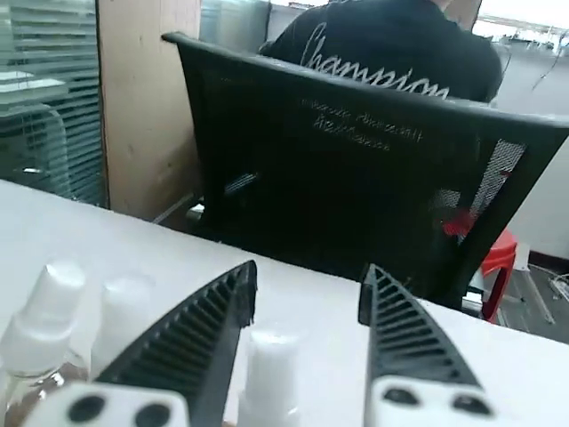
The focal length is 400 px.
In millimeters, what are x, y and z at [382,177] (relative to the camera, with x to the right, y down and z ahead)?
(135, -39, 530)

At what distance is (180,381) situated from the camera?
8.3 cm

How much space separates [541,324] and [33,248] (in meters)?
1.735

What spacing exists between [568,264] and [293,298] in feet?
6.518

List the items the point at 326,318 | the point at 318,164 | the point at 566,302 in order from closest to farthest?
1. the point at 326,318
2. the point at 318,164
3. the point at 566,302

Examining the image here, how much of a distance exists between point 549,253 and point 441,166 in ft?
5.836

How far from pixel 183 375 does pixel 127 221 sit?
1.420 ft

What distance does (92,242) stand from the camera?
1.447 ft

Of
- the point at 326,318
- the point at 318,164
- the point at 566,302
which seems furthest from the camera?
the point at 566,302

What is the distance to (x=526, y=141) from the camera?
0.454 m

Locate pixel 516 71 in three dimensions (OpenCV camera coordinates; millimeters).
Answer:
(1046, -599, 1792)

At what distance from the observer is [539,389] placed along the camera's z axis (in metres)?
0.332

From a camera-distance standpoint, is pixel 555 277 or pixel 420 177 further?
pixel 555 277

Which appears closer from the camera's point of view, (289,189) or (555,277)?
(289,189)

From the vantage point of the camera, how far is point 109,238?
45.2cm

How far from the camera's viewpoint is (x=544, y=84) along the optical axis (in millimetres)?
1767

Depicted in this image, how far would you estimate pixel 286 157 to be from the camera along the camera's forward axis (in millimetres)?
559

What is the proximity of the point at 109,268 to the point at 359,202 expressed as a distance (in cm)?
33.0

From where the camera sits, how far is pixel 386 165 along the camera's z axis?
1.699 ft

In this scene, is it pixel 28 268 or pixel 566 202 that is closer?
pixel 28 268

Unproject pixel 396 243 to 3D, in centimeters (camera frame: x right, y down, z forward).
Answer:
(16.7, 5.2, 58.0)

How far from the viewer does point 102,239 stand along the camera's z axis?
44.8 cm

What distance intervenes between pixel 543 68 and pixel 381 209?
166.9cm
